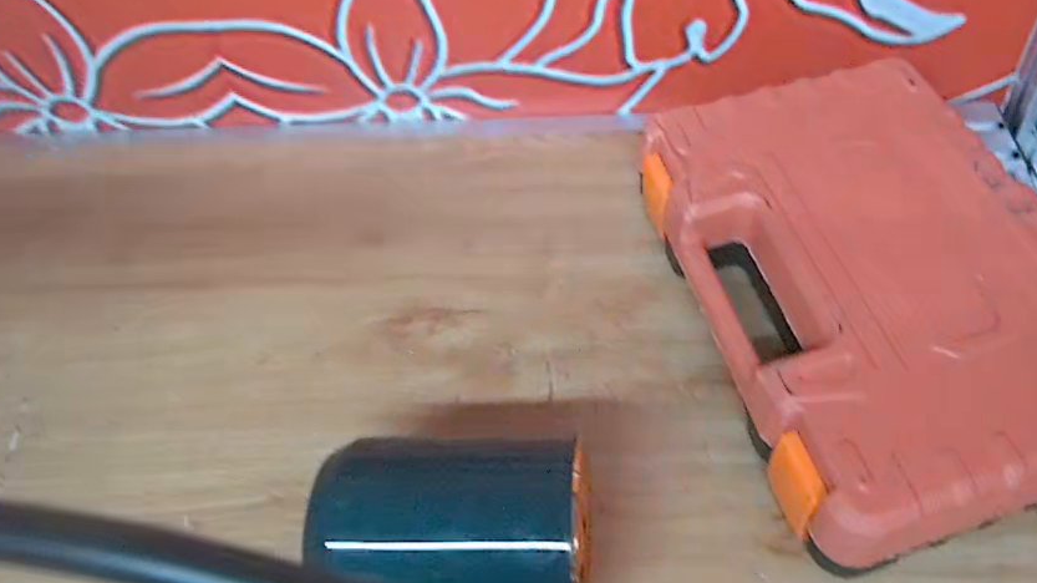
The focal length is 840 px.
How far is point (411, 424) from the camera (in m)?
0.438
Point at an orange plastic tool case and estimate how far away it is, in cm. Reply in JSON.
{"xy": [965, 385], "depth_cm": 38.8}
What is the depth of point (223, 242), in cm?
51.6
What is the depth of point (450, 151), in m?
0.569
